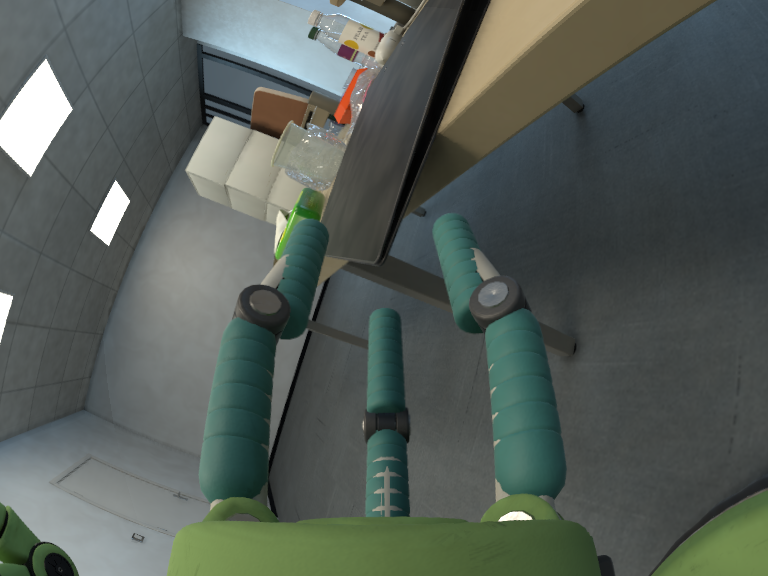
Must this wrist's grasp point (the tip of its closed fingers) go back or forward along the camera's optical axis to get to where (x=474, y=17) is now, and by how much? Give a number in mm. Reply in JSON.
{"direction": "forward", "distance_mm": 25}

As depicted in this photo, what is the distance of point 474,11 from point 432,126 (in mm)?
94

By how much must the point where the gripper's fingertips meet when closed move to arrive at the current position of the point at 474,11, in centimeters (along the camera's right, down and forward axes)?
(5.3, -15.7, 3.0)

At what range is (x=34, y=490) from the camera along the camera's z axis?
4.538ft

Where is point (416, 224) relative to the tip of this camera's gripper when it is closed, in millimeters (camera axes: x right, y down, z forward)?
(224, -435, 2310)

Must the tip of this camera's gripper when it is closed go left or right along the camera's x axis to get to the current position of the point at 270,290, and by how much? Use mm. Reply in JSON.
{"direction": "left", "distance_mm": 28}

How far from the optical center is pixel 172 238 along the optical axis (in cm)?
419.9

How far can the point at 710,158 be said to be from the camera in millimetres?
586

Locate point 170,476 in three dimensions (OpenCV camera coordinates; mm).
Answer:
(-2241, 1979, 2948)

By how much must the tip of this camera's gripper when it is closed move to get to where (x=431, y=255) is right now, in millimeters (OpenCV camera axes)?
(269, -181, 1883)

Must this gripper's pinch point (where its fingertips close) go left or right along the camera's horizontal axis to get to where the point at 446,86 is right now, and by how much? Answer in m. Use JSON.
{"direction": "right", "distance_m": 0.031}

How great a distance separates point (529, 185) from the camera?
133.6cm

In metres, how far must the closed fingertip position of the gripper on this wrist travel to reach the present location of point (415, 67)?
0.14

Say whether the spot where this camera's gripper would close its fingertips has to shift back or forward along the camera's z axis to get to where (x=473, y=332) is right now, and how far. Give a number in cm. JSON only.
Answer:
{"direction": "back", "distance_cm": 3.5}

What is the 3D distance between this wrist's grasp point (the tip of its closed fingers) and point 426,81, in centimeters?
10.2

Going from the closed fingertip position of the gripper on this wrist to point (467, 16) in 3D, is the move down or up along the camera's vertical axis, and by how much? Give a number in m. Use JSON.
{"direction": "up", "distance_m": 0.162}

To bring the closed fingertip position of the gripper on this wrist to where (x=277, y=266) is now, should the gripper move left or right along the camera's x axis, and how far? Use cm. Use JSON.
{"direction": "left", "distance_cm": 3.1}

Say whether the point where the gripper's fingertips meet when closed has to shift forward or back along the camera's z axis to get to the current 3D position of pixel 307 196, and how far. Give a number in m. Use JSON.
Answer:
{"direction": "forward", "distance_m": 0.443}
